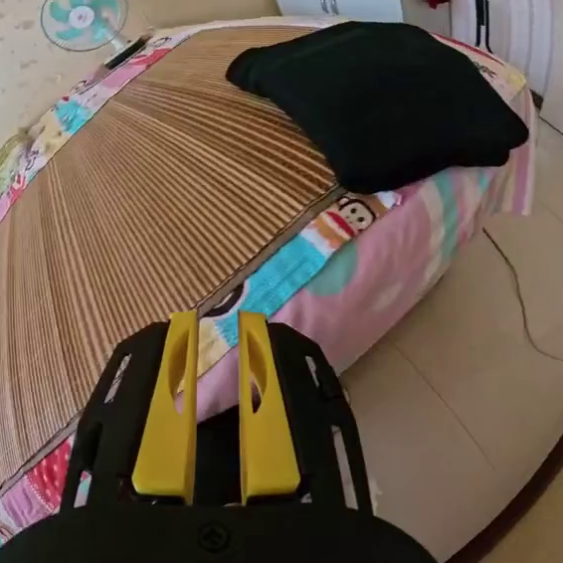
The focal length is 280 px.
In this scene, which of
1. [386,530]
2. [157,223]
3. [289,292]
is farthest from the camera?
[157,223]

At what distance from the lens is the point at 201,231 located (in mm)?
303

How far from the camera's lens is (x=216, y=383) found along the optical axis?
0.215m

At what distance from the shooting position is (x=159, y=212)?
343 millimetres

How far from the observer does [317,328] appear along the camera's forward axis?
245mm

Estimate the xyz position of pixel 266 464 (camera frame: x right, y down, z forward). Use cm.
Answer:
(-0.2, 4.4, 5.9)

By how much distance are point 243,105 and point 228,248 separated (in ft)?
0.888

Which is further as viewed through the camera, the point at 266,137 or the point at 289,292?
the point at 266,137

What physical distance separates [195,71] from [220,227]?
20.04 inches

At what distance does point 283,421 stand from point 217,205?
28.3 centimetres

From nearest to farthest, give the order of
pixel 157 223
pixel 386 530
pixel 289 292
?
pixel 386 530
pixel 289 292
pixel 157 223

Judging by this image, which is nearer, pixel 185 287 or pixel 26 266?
pixel 185 287

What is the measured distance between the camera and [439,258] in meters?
0.329

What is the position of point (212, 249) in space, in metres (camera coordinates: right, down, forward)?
(-0.071, -0.035, 0.287)

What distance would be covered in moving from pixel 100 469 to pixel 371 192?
28.3cm

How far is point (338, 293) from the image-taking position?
25.0 cm

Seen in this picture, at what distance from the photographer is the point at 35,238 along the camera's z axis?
454mm

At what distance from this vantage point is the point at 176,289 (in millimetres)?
279

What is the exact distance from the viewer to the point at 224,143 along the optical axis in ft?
1.197

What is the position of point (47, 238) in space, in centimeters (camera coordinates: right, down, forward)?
(-46.1, -10.7, 43.1)

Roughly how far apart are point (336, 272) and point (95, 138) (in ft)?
2.255

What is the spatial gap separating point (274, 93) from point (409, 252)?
26.2 cm

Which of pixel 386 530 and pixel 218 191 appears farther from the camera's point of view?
pixel 218 191
